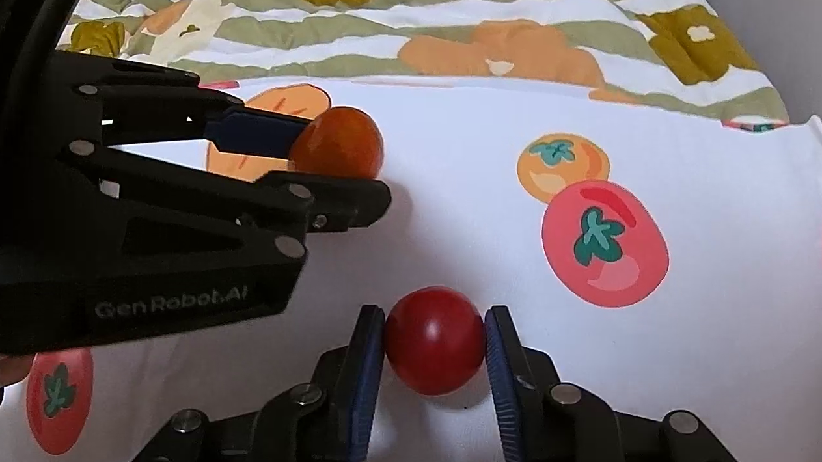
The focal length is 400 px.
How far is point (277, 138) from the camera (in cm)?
15.1
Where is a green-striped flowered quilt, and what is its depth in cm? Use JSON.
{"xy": [430, 13], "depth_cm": 59.8}
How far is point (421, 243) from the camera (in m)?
0.170
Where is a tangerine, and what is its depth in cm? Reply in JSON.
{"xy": [339, 151], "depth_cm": 13.7}
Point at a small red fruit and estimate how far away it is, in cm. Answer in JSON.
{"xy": [435, 339], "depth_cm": 10.8}
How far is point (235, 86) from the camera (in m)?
0.275
